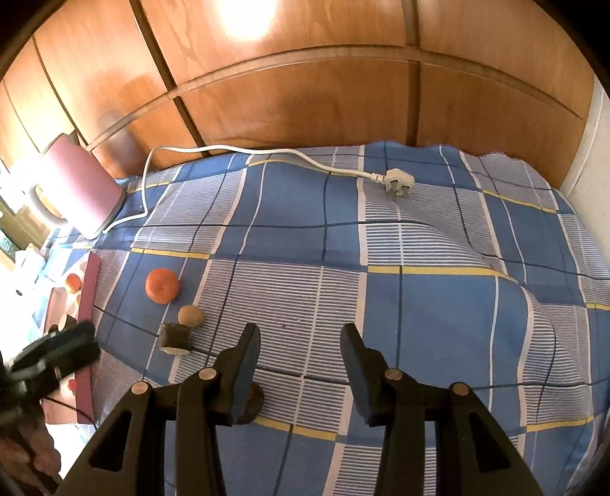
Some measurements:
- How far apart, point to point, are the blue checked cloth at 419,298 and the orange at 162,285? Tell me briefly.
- Just about 261 mm.
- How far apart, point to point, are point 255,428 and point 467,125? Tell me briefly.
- Just about 477 mm.
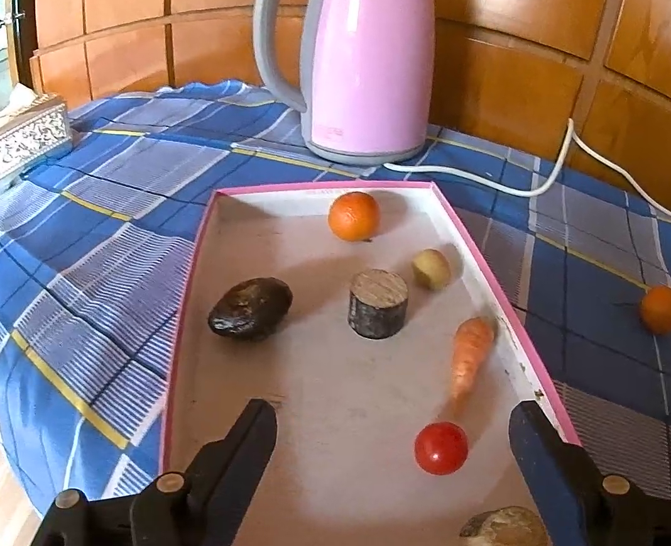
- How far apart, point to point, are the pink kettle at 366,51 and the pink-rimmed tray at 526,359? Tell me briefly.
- Just about 306 mm.
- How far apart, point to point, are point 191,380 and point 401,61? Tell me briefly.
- Just about 333 mm.
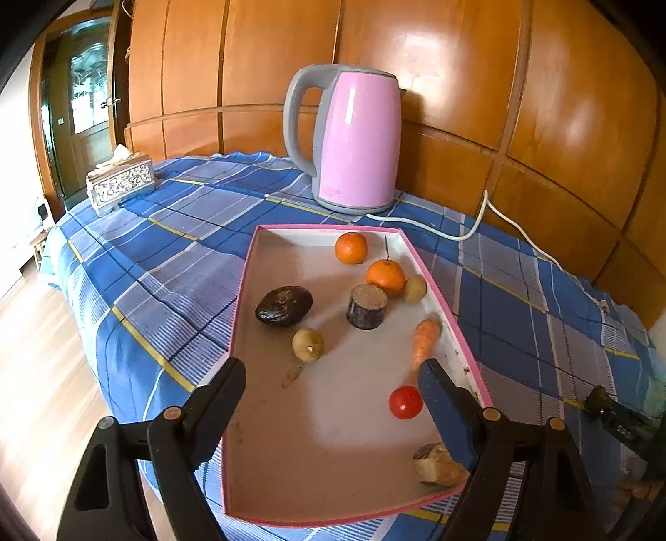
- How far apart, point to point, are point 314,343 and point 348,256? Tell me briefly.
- Just about 126 mm.
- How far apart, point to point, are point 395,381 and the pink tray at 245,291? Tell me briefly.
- Just about 153 mm.
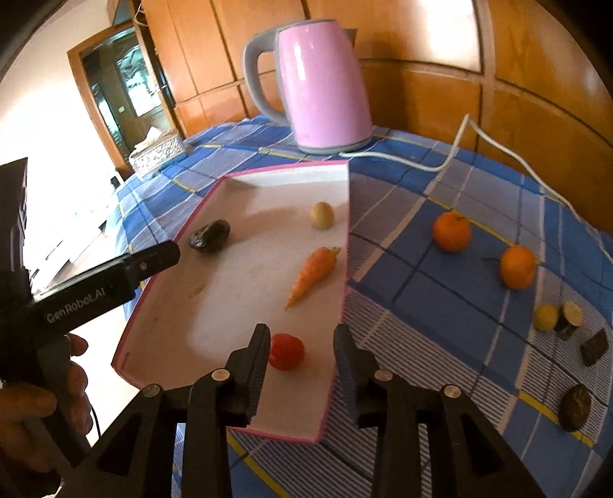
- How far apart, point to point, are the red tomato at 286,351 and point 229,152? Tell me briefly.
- Just about 506 mm.
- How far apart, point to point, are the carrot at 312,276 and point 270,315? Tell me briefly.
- Just about 46 mm.
